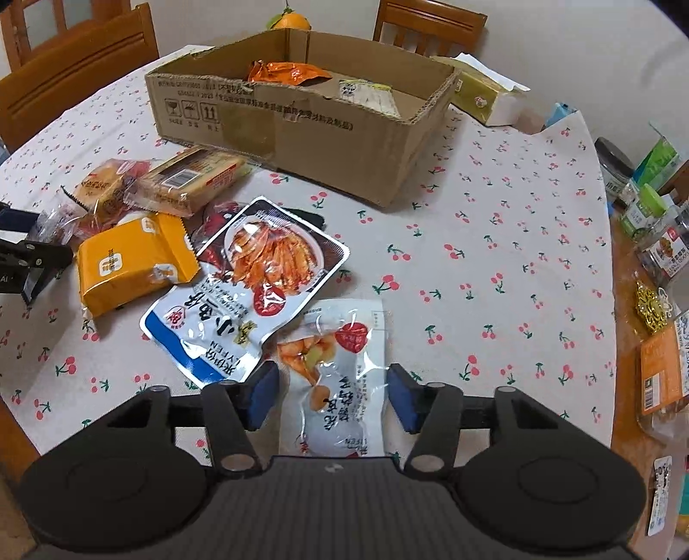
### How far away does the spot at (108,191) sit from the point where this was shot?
19.7cm

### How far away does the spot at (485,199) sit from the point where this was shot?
27.0cm

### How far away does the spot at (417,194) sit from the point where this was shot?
25.7cm

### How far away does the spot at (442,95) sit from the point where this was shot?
23.9cm

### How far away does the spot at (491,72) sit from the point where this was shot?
37.3cm

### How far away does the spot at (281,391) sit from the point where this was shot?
15.4cm

